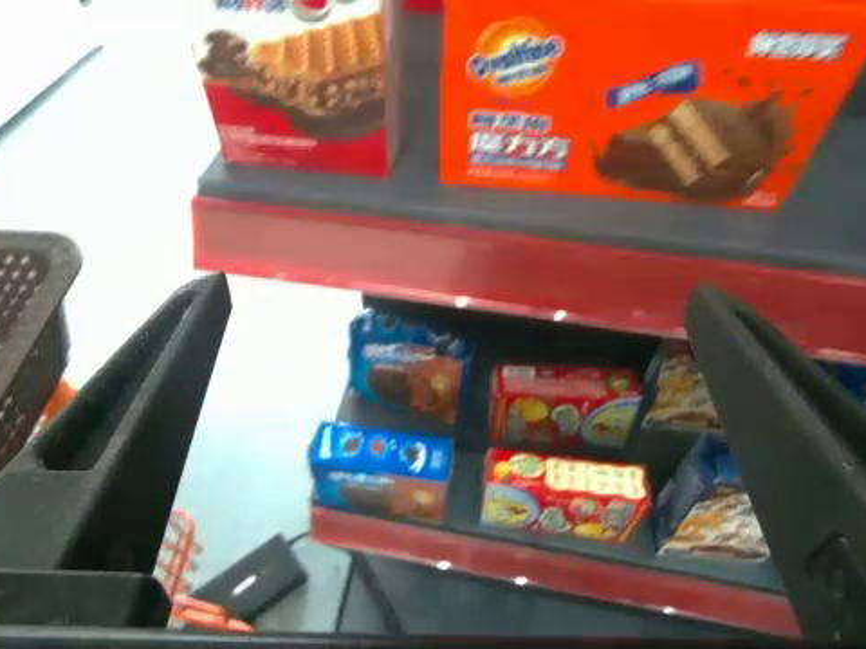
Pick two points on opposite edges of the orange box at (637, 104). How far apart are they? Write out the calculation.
True span ≈ 17.2 cm
Edges: (442, 104), (839, 104)
Apparent span = 839 − 442 = 397 px
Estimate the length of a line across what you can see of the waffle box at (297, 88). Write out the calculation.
True span ≈ 9.9 cm
Edges: (204, 88), (396, 88)
Apparent span = 396 − 204 = 192 px
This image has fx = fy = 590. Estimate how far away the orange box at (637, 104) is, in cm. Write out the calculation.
Depth = focal length × true span / apparent span = 590 × 17.2 / 397 = 25.6 cm
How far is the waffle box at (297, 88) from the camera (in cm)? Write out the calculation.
Depth = focal length × true span / apparent span = 590 × 9.9 / 192 = 30.4 cm
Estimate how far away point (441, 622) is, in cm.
97.0
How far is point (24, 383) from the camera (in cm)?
35.3
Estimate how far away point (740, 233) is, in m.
0.289
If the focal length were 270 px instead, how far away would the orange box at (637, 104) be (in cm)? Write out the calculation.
Depth = focal length × true span / apparent span = 270 × 17.2 / 397 = 11.7 cm
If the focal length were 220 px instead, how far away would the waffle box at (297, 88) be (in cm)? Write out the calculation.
Depth = focal length × true span / apparent span = 220 × 9.9 / 192 = 11.3 cm
